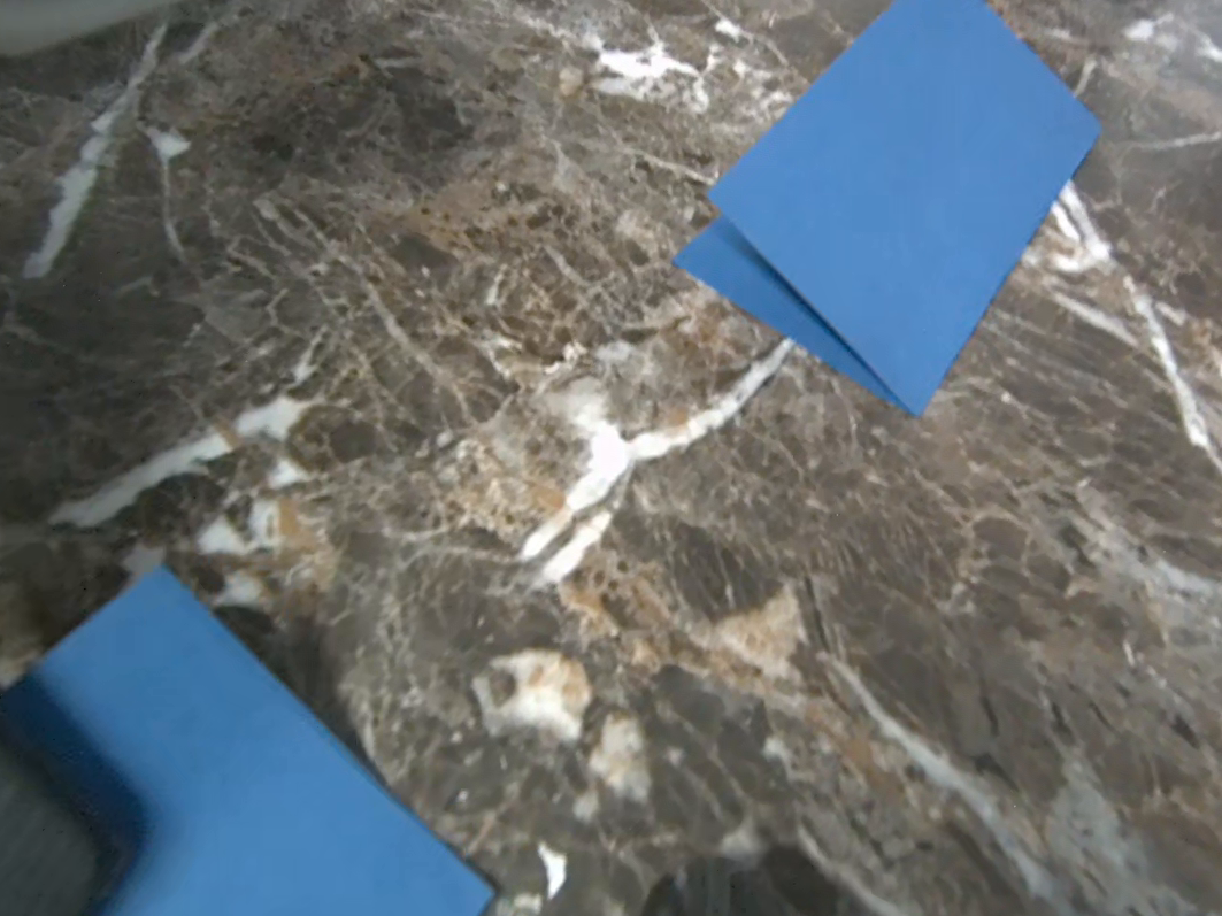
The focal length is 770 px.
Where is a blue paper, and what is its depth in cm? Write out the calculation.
Location: (884, 206)
Edges: (796, 103), (1023, 250)
Apparent size = √((1023 - 796)² + (250 - 103)²) = 270 px
Physical size ≈ 6.3 cm
Depth = focal length · physical size / apparent size = 770 · 6.3 / 270 = 18.0 cm
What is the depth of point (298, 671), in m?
0.113
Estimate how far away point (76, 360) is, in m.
0.137
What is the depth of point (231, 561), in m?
0.120
